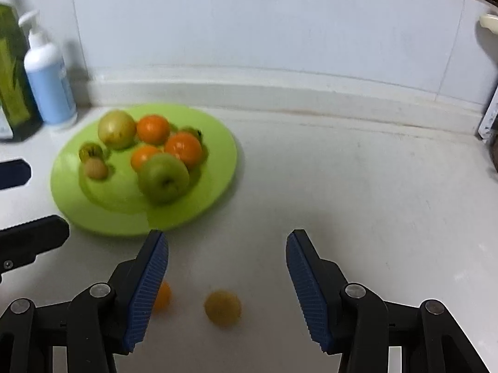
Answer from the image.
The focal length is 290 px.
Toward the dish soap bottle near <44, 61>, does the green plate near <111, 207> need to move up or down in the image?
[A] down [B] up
B
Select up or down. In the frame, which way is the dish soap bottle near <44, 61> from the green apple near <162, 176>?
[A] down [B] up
B
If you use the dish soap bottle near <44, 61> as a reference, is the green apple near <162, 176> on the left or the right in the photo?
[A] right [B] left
A
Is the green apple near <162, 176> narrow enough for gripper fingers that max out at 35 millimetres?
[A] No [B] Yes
A
